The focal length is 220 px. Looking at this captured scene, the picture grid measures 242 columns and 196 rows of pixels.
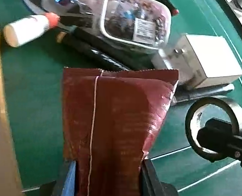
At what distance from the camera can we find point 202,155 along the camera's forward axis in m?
0.191

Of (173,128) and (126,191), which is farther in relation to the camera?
(173,128)

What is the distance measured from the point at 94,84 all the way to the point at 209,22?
0.379 metres

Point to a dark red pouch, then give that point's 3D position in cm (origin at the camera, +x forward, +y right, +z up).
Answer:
(116, 152), at (12.2, -0.2, -3.0)

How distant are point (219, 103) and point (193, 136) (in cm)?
4.0

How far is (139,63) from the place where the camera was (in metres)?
0.280

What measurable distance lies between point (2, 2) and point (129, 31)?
172mm

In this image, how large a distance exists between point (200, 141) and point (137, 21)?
16.1 cm

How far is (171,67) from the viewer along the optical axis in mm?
272

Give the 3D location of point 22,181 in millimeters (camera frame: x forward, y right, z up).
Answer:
(173, -86, -72)

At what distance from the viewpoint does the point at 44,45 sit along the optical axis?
0.243 metres

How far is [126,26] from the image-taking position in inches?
10.19

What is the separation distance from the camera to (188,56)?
0.943 feet

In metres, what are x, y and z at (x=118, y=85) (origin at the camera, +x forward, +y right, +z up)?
(0.141, -0.002, 0.008)

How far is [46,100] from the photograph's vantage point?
0.707ft

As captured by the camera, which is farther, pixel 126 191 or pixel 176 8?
pixel 176 8

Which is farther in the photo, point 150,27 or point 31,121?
point 150,27

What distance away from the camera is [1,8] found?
0.243m
